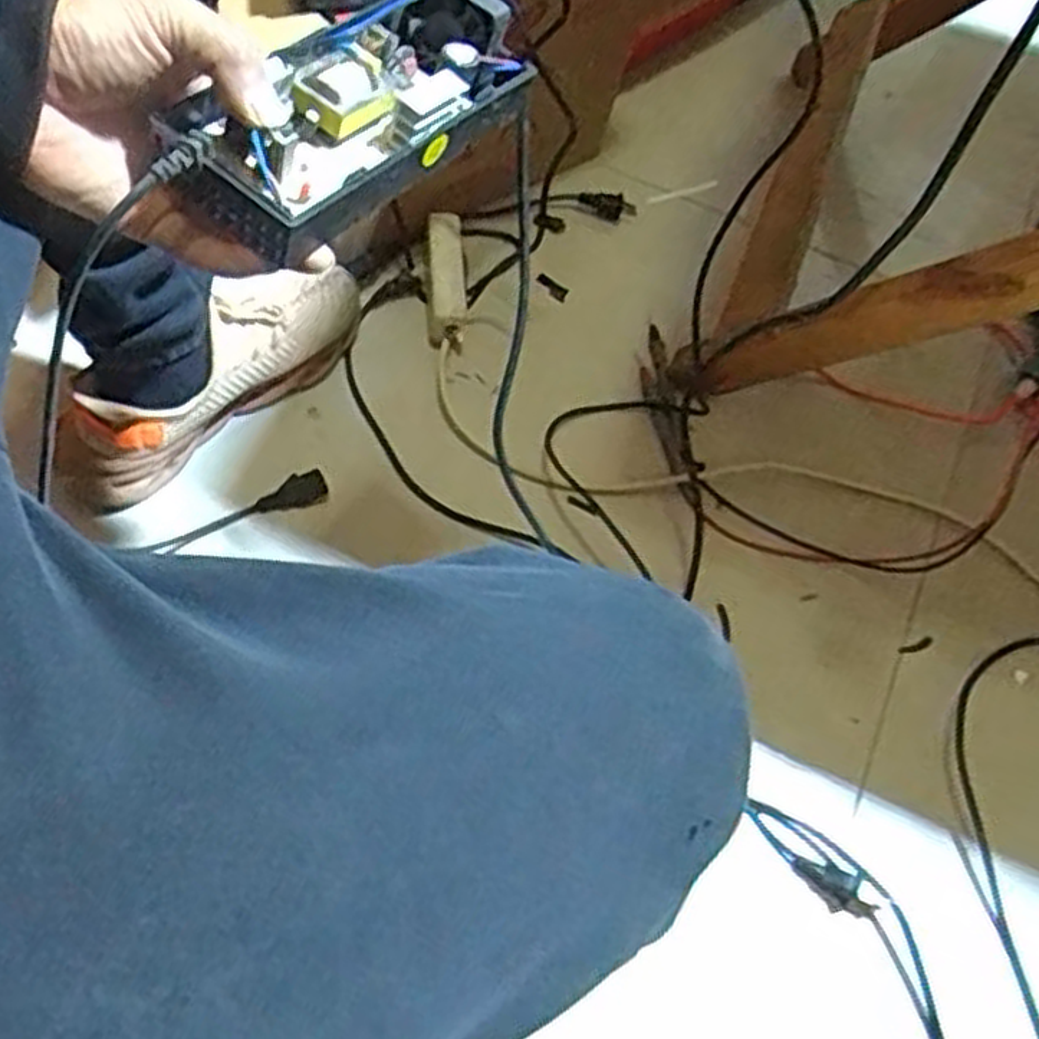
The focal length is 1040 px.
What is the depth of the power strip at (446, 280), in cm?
92.6
